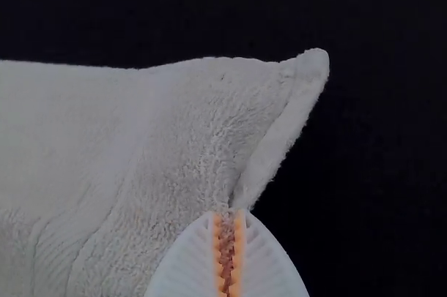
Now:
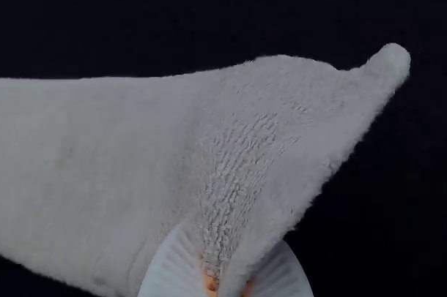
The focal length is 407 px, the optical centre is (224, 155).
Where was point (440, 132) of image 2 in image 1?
out of view
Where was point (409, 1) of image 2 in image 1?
out of view
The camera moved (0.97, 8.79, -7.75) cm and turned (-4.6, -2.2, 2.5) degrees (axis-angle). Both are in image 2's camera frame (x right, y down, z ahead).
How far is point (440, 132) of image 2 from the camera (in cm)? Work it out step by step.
Same point in image 1: out of view, so can't triangulate
Depth by eye ≈ 18.9 cm
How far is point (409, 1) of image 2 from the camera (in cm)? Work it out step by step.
Same point in image 1: out of view, so can't triangulate
Depth by eye ≈ 23.1 cm
